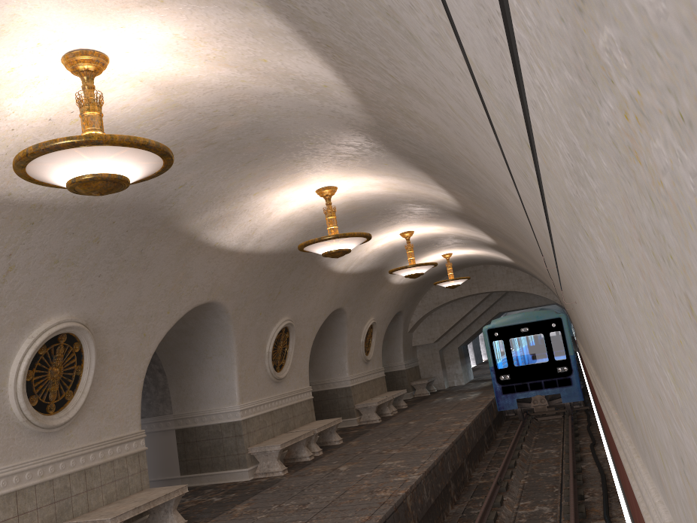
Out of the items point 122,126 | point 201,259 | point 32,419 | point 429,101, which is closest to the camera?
point 429,101

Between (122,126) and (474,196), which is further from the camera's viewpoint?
(474,196)

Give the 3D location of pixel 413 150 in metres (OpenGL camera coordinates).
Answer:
(0.59, 1.00, -6.01)

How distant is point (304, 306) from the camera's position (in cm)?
1349

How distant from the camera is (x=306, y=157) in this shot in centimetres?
746

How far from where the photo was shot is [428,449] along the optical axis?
37.0 feet

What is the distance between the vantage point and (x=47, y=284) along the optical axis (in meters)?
6.70

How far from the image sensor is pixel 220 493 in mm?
10250

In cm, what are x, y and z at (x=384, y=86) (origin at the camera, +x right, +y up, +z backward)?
(21, 100, -380)

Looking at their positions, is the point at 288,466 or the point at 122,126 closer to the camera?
the point at 122,126

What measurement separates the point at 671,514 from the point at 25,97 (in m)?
4.71

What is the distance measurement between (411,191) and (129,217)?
391 cm

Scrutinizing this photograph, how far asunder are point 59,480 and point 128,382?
156cm

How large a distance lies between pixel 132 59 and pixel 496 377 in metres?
14.7

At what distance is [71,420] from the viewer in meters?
7.35

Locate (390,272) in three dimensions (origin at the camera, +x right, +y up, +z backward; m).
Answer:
(0.84, -0.21, -13.38)

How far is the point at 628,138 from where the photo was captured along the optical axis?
1.46ft

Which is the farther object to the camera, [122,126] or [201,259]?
[201,259]

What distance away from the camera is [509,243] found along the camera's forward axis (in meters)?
11.6

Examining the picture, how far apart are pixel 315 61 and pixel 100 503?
598cm

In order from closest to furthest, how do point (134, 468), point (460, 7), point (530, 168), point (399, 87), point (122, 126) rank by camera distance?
point (460, 7) → point (530, 168) → point (399, 87) → point (122, 126) → point (134, 468)

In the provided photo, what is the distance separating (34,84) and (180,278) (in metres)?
4.48

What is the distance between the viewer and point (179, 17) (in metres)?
3.92
